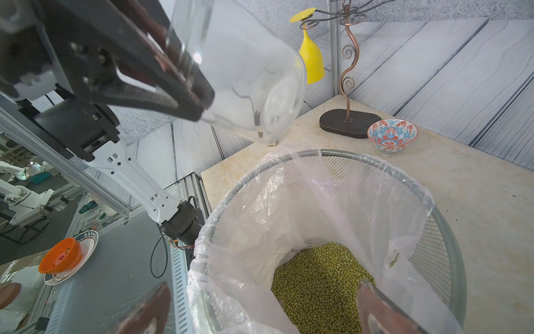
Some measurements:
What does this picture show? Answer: A robot arm holds a clear container above a lined mesh basket with small green beans in it, on a table with a metal stand and a patterned bowl.
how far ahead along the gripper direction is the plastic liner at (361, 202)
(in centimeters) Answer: 14.8 centimetres
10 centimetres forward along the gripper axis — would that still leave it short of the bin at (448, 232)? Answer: no
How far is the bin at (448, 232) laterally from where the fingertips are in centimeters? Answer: right by 14.8 centimetres
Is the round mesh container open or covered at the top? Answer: It is open at the top.
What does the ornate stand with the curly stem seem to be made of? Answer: Metal
